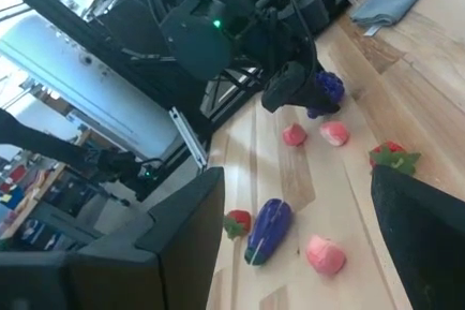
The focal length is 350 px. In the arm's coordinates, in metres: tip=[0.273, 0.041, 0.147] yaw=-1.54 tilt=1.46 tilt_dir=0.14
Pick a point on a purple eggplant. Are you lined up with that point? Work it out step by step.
Purple eggplant: pixel (275, 217)
Where the gripper would land if it went straight down: below the image
Gap right in the image ~ -0.139 m
Gap up in the image ~ 0.185 m
Image right, in the arm's axes = (cos(yaw), sin(yaw)) = (cos(-1.54), sin(-1.54)) = (0.031, -1.000)
Image up, in the arm's axes = (-sin(yaw), cos(yaw)) = (1.000, 0.031)
Move = gap right * image right + gap up * image up = -0.139 * (0.031, -1.000) + 0.185 * (1.000, 0.031) = (0.181, 0.145) m
Target = tip + move = (0.273, 0.041) + (0.181, 0.145) = (0.454, 0.186) m
Length of the move = sqrt(0.181**2 + 0.145**2) = 0.232 m
Lined up (within 0.02 m)? 0.232 >= 0.02, so no
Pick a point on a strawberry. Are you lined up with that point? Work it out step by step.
Strawberry: pixel (237, 219)
Where the gripper would land if it went straight down: below the image
Gap right in the image ~ -0.205 m
Gap up in the image ~ 0.228 m
Image right, in the arm's axes = (cos(yaw), sin(yaw)) = (cos(-1.54), sin(-1.54)) = (0.031, -1.000)
Image up, in the arm's axes = (-sin(yaw), cos(yaw)) = (1.000, 0.031)
Move = gap right * image right + gap up * image up = -0.205 * (0.031, -1.000) + 0.228 * (1.000, 0.031) = (0.222, 0.212) m
Target = tip + move = (0.273, 0.041) + (0.222, 0.212) = (0.495, 0.253) m
Length of the move = sqrt(0.222**2 + 0.212**2) = 0.307 m
Lined up (within 0.02 m)? 0.307 >= 0.02, so no
